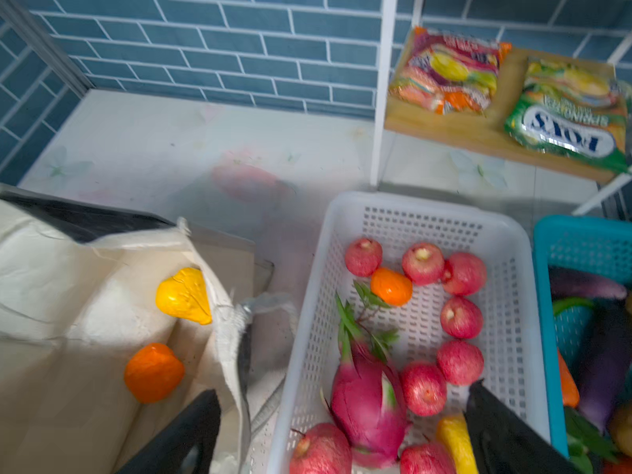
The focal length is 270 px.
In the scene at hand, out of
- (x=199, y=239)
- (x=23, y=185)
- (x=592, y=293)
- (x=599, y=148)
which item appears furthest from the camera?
(x=23, y=185)

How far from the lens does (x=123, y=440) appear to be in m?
0.36

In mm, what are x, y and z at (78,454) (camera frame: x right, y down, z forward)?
(-280, 241, 332)

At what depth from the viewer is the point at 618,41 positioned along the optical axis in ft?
1.22

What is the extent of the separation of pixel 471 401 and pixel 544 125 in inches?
13.47

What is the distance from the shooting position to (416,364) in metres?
0.32

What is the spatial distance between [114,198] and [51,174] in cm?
16.4

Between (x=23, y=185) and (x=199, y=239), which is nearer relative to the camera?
(x=199, y=239)

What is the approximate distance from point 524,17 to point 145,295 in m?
0.67

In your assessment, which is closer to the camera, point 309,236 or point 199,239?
point 199,239

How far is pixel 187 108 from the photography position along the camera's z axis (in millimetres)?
651

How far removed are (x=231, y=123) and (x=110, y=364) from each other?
469mm

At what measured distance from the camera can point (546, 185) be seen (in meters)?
0.47

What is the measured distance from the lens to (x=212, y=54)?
1.903ft

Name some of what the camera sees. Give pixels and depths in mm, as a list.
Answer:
- teal basket [544, 246]: 315 mm
- aubergine [605, 360]: 297 mm
- yellow fruit [185, 295]: 369 mm
- pink dragon fruit [367, 394]: 282 mm

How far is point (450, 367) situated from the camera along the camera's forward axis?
1.037ft

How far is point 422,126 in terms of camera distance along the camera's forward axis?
0.34 m

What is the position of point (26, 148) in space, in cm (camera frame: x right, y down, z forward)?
(-63.0, -18.0, 65.1)
